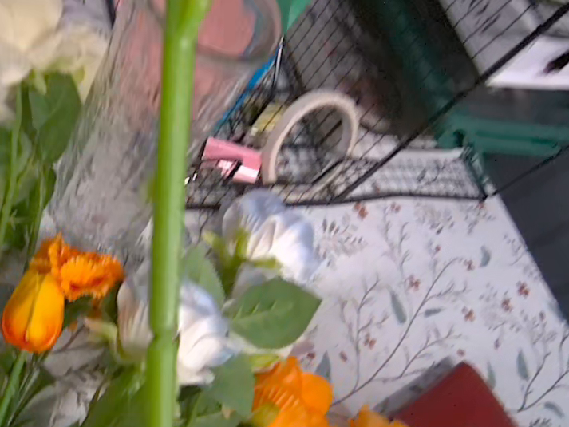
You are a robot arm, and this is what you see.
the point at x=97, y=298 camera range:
0.301 meters
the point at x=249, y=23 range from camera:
0.274 meters
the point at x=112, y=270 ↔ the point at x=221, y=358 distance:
0.092 meters
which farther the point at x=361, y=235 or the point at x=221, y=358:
the point at x=361, y=235
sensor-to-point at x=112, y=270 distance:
0.304 meters
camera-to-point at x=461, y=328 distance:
0.544 meters
